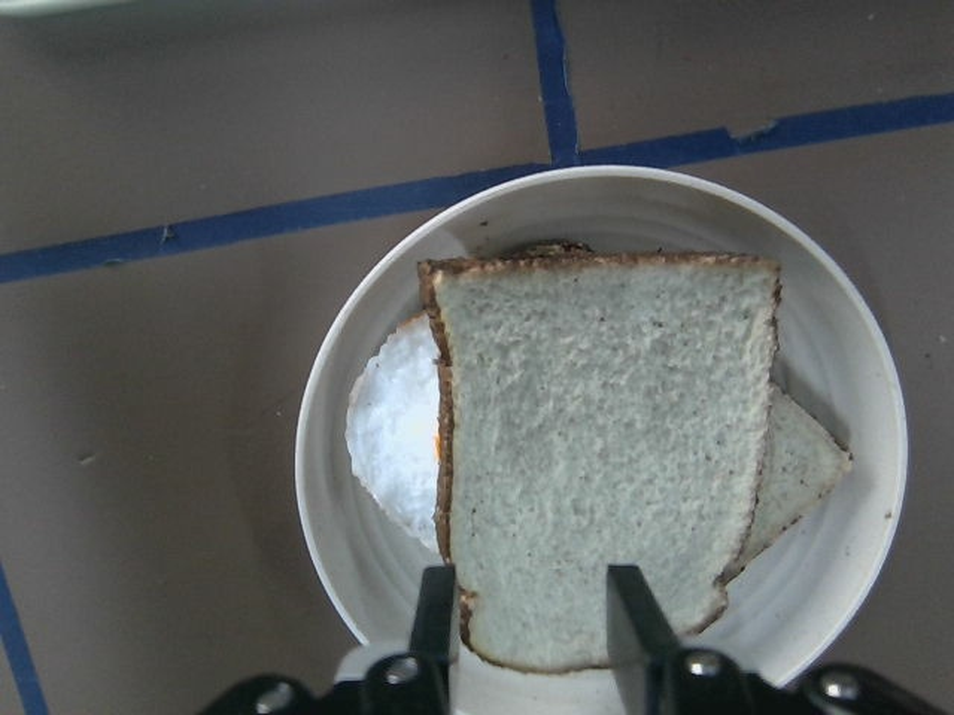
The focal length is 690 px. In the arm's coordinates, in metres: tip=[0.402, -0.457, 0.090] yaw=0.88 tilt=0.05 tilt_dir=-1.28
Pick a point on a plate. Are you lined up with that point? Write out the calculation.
Plate: pixel (802, 589)
Going straight down, the gripper lands at: (525, 525)
Gap right in the image ~ 0.099 m
Gap up in the image ~ -0.037 m
Image right, in the arm's axes = (cos(yaw), sin(yaw)) = (cos(0.88), sin(0.88)) = (0.637, 0.771)
Image up, in the arm's axes = (-sin(yaw), cos(yaw)) = (-0.771, 0.637)
Move = gap right * image right + gap up * image up = 0.099 * (0.637, 0.771) + (-0.037) * (-0.771, 0.637) = (0.092, 0.053) m
New position = tip + move = (0.402, -0.457) + (0.092, 0.053) = (0.494, -0.404) m
Distance to move = sqrt(0.092**2 + 0.053**2) = 0.106 m
Lined up (within 0.02 m)? 0.106 >= 0.02, so no
